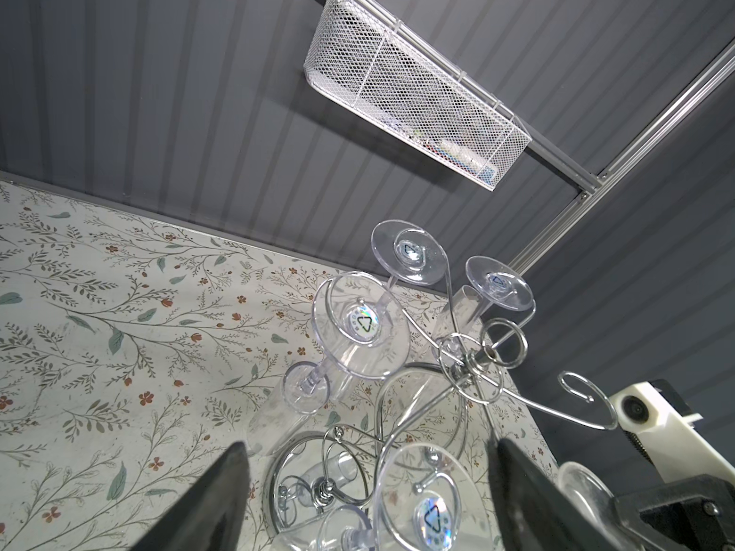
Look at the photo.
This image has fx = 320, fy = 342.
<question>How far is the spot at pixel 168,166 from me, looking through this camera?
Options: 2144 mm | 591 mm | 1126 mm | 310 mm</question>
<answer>591 mm</answer>
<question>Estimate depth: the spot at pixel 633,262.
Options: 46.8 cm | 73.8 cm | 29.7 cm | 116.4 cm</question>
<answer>73.8 cm</answer>
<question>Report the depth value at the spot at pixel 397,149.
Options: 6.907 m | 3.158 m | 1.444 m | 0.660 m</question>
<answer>0.660 m</answer>
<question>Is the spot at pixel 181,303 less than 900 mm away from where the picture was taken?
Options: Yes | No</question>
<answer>Yes</answer>
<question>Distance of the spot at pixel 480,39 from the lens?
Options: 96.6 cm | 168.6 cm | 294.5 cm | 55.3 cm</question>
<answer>55.3 cm</answer>
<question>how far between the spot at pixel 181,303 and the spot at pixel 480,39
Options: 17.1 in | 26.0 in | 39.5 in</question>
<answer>26.0 in</answer>
